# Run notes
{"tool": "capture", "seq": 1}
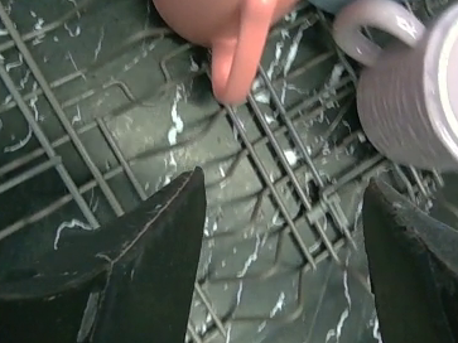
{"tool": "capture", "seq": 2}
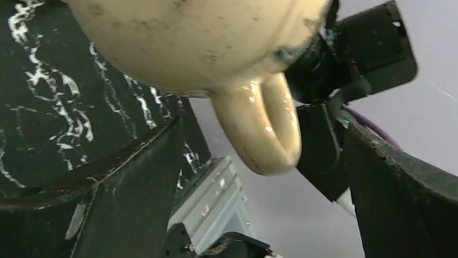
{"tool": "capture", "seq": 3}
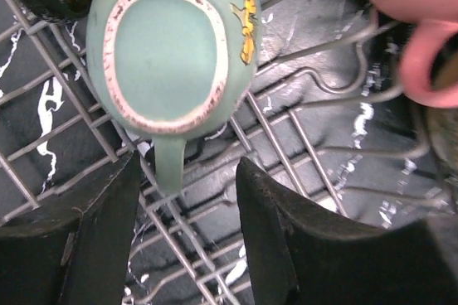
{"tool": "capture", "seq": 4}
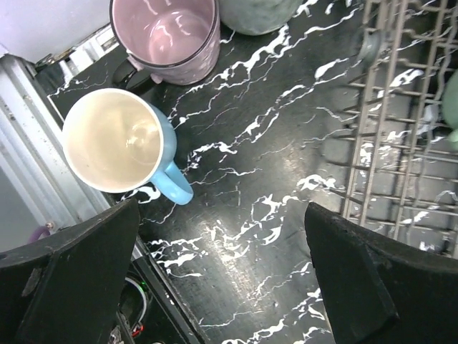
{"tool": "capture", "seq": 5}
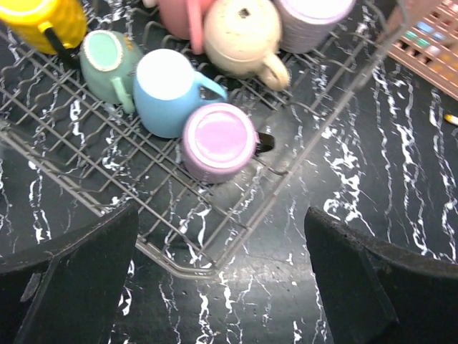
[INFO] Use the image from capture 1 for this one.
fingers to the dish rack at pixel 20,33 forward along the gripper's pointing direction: 5in
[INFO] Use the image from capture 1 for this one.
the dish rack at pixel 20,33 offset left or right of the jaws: 6in left
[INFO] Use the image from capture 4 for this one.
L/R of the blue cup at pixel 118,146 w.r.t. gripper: left
